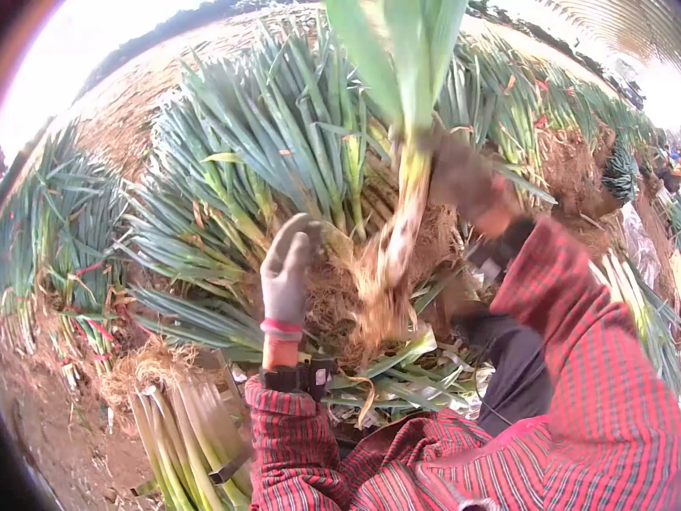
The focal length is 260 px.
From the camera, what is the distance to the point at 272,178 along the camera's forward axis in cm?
69.3

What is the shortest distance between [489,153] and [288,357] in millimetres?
1019

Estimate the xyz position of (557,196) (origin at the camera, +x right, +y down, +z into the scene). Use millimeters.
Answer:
(1111, -336, 991)

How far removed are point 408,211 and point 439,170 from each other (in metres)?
0.06

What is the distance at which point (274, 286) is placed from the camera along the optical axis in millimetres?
320

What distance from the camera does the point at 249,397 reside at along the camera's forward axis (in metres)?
0.29

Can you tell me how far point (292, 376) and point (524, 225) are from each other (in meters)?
0.35

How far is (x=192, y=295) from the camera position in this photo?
0.80 meters

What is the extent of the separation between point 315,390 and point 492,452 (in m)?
0.26

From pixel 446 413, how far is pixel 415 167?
539 millimetres

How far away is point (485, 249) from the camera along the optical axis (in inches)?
11.13

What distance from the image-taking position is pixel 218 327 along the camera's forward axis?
2.581ft

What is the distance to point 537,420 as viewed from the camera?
0.743 feet

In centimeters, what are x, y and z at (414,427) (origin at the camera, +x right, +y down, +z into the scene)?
(13.9, 34.5, 42.9)

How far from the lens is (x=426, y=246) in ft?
2.44

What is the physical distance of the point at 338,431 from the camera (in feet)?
2.34

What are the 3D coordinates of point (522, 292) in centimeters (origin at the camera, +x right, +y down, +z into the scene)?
(20.7, 4.0, 24.5)
